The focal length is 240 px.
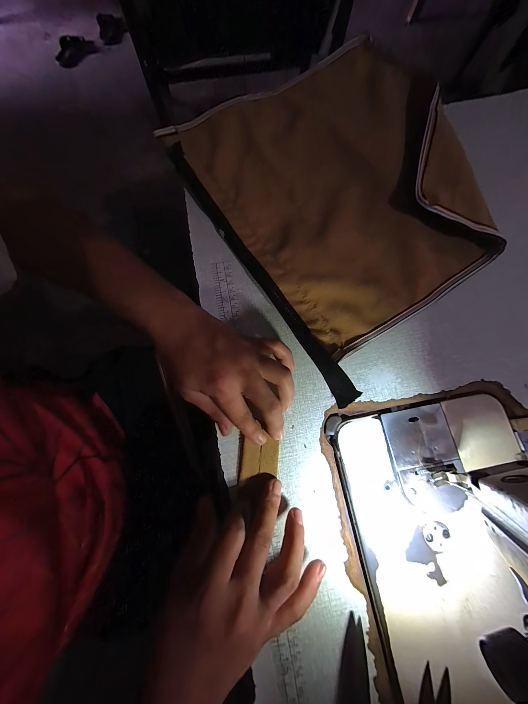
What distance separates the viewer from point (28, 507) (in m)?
0.181

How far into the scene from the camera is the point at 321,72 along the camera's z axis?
345mm

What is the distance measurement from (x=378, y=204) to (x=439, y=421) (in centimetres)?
25.4

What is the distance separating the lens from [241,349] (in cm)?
21.5

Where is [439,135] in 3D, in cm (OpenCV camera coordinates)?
(20.7, -25.8, 28.3)

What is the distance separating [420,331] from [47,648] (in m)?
0.427

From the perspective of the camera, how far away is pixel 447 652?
210 millimetres

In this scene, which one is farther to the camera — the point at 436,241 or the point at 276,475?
the point at 436,241

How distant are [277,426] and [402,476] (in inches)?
5.27

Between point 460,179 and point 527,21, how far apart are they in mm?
1785

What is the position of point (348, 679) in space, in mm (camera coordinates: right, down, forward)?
(68, 263, 202)

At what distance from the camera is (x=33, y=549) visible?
179 millimetres

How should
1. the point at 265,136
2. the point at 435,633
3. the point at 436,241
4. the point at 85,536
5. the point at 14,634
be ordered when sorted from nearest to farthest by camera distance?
the point at 14,634 < the point at 435,633 < the point at 85,536 < the point at 436,241 < the point at 265,136

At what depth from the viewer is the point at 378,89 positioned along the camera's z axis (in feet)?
1.057

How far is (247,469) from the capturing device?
23.5 centimetres

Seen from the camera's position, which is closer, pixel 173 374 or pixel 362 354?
pixel 173 374

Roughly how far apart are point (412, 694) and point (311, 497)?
6.19 inches

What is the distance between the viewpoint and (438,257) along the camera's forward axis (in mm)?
278

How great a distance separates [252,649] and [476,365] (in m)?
0.316

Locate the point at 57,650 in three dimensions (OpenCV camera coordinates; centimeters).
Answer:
(-16.6, 23.9, 19.6)

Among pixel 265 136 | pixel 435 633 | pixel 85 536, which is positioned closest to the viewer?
pixel 435 633

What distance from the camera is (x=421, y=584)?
8.69 inches
